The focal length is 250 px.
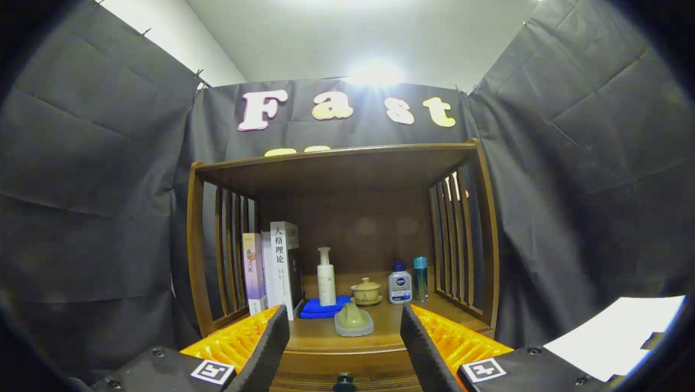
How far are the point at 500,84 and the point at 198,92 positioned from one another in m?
1.93

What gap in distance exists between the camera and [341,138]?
1323 millimetres

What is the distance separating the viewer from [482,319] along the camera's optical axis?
36.8cm

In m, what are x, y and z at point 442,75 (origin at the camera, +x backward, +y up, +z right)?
(-2.417, 1.605, 1.095)

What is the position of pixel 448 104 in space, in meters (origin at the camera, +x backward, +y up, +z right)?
(-1.570, 0.762, 0.723)

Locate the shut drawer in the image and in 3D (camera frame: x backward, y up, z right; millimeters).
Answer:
[342,378], at (-303, -344, -8)

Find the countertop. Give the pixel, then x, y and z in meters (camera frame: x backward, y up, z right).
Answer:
[319, 337], at (-0.407, -0.311, -0.054)

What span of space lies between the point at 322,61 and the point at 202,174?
8.361 feet

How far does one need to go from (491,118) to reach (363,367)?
1.65 meters

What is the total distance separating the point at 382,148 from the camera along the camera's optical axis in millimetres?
423

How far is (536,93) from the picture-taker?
0.91 metres

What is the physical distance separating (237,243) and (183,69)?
1.45 metres

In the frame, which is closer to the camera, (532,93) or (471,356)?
(471,356)

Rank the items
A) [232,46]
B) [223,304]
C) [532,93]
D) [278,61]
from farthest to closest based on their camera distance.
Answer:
[278,61] > [232,46] > [532,93] > [223,304]

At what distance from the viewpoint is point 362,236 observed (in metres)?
0.72

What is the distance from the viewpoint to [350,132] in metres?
1.35

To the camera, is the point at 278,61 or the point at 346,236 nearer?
the point at 346,236

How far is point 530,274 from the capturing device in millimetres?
813

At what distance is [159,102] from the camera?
3.069ft
